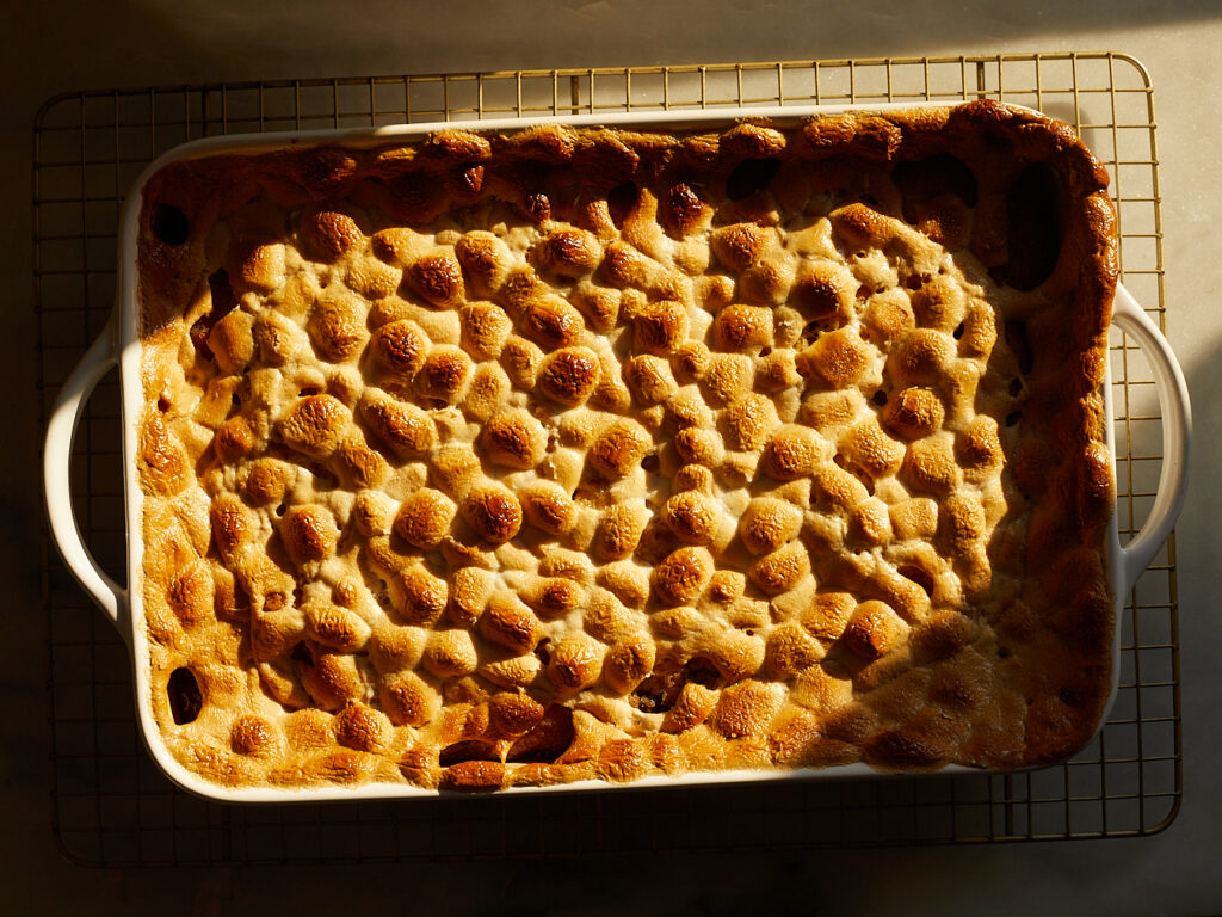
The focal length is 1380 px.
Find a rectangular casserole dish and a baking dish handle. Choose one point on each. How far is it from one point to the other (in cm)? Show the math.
Rectangular casserole dish: pixel (757, 583), depth ~ 48.7 cm
Baking dish handle: pixel (62, 463), depth ~ 47.9 cm
Difference in the image plane ~ 24.6 cm
Depth difference = 48.7 - 47.9 = 0.8 cm
Total distance = sqrt(difference in the image plane**2 + depth difference**2) = sqrt(24.6**2 + 0.8**2) = 24.6 cm
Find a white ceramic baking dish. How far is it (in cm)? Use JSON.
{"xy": [129, 361], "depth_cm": 48.1}
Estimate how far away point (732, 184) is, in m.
0.495
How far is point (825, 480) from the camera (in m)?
0.485
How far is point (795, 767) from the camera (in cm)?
46.8
